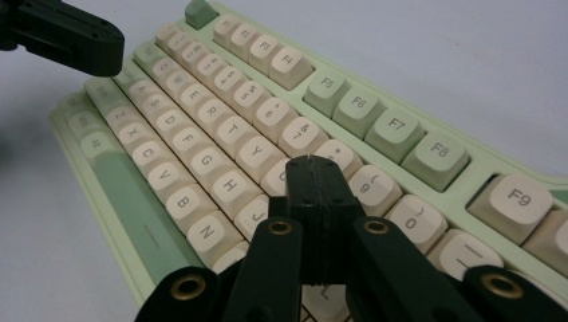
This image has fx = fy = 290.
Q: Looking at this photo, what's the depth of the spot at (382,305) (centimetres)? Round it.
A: Close to 5 centimetres.
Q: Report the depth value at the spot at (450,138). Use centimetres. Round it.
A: Somewhere near 11 centimetres.
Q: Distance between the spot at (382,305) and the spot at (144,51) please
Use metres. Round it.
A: I'd say 0.20 metres.
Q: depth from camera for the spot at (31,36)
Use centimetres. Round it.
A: 13 centimetres or so.
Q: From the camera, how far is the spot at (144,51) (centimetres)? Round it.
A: Around 19 centimetres.
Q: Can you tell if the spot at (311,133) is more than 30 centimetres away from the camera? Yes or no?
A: No.
